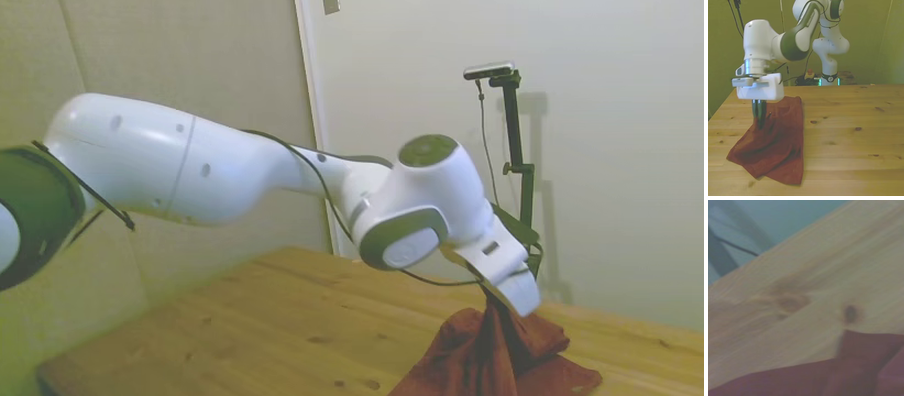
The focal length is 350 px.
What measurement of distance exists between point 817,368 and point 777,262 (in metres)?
0.129

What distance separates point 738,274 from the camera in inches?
14.87

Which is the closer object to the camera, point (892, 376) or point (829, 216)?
point (892, 376)

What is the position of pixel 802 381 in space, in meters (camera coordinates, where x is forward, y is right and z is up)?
(0.291, -0.003, -0.068)

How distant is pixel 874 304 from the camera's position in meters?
0.315

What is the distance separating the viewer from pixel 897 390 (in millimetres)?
242

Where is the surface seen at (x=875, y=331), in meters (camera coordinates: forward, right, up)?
(0.303, 0.059, -0.029)

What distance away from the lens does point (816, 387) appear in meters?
0.285

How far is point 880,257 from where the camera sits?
0.337 metres

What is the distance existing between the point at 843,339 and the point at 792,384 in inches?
2.22

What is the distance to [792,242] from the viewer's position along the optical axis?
0.379 meters

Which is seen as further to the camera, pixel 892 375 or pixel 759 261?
pixel 759 261

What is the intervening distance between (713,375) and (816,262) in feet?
0.472

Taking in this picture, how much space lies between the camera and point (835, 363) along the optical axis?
0.958ft

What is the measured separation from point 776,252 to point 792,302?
2.62 inches

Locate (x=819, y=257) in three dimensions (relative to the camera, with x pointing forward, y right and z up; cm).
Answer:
(35.8, 1.3, 4.2)

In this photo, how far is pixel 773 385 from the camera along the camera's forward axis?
0.296m

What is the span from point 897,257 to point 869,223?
5.2 centimetres

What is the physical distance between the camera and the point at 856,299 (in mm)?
323

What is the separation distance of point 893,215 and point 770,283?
0.143 metres
